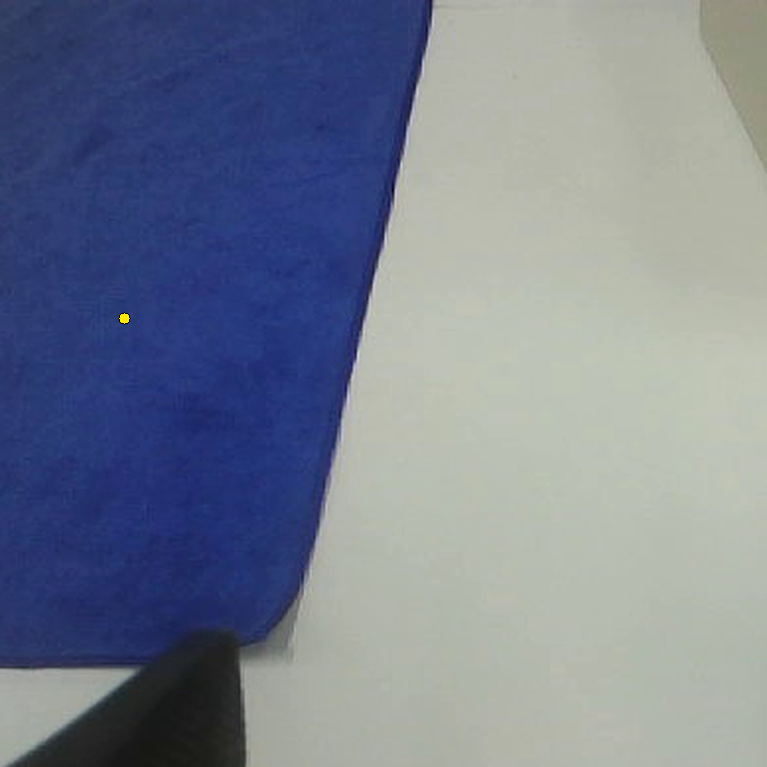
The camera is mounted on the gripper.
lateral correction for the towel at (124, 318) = Left
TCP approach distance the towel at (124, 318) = 0.24m
